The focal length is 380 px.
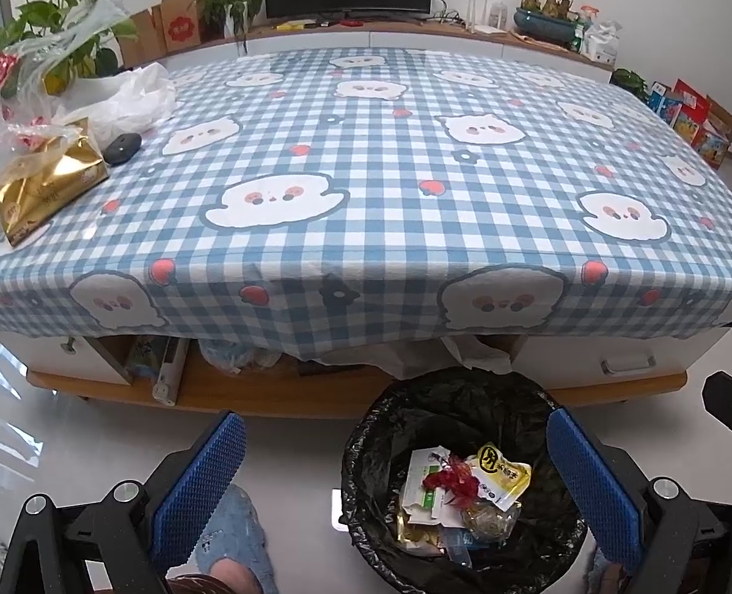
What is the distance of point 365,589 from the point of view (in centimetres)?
47.0

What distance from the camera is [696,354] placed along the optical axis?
0.448 meters

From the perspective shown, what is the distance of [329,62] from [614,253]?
0.559 metres

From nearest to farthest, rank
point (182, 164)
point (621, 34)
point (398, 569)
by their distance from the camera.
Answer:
point (398, 569), point (182, 164), point (621, 34)

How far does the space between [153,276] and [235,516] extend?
0.443m

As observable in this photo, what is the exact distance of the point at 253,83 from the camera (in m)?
0.519

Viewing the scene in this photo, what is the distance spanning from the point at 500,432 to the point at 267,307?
36.3 cm

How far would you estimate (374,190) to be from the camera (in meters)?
0.317

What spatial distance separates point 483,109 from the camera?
0.442m

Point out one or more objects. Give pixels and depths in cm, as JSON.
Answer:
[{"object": "yellow packet", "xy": [502, 472], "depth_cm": 46.0}, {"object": "red scrap", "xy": [450, 481], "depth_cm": 46.6}, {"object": "black bag", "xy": [374, 460], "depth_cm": 41.0}, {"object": "blue checked cloth", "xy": [374, 155], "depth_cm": 35.5}]

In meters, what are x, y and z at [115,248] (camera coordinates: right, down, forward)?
(-0.226, -0.045, 0.282)

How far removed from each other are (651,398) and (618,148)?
58.4 cm

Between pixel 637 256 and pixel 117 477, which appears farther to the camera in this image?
pixel 117 477

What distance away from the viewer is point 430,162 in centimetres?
34.8

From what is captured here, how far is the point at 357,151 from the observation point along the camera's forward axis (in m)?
0.362

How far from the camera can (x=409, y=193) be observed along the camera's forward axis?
0.315 metres

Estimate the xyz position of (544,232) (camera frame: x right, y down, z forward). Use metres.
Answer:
(0.148, -0.055, 0.286)

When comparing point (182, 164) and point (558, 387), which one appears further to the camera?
point (558, 387)
